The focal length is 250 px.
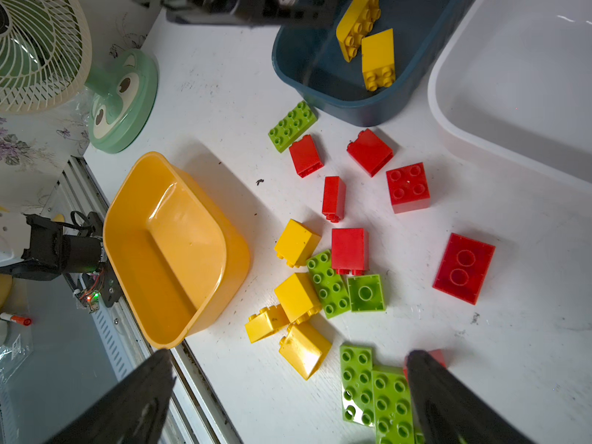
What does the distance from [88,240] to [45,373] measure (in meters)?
0.303

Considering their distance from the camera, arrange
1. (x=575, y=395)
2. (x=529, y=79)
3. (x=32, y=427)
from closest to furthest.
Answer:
(x=575, y=395) < (x=529, y=79) < (x=32, y=427)

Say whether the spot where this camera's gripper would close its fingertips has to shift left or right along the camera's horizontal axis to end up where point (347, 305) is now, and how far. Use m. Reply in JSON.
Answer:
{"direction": "right", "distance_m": 0.058}

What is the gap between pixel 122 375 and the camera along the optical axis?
392 mm

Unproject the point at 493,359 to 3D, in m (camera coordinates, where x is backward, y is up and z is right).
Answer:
(-0.218, -0.107, 0.164)

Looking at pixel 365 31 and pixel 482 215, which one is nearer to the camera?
pixel 482 215

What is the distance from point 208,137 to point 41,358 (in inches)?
22.79

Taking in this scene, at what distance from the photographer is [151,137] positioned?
1.519ft

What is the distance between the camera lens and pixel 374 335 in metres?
0.256

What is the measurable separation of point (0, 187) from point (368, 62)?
831 millimetres

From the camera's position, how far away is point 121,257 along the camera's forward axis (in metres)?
0.360

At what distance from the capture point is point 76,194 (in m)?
0.552

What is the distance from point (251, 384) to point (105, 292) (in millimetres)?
327

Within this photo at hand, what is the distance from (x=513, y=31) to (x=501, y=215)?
0.167 meters

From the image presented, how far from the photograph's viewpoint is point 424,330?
9.45 inches

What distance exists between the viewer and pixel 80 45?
0.388 m

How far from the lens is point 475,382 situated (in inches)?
8.66

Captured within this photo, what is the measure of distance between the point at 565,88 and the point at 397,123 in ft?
0.432

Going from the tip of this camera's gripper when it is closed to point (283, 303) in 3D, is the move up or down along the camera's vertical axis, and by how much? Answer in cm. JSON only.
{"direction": "down", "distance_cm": 3.1}

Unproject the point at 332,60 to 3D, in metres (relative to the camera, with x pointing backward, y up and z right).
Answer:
(-0.326, 0.195, 0.046)

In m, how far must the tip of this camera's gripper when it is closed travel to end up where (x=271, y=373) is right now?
0.232

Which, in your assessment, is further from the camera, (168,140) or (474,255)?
(168,140)

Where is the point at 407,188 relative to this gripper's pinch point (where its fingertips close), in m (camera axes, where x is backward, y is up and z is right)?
(-0.138, 0.079, 0.105)

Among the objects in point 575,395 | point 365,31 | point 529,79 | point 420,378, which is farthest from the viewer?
point 365,31

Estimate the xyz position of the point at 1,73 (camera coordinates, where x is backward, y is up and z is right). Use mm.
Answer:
(-333, 200, -425)

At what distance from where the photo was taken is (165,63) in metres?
0.481

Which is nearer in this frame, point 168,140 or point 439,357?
point 439,357
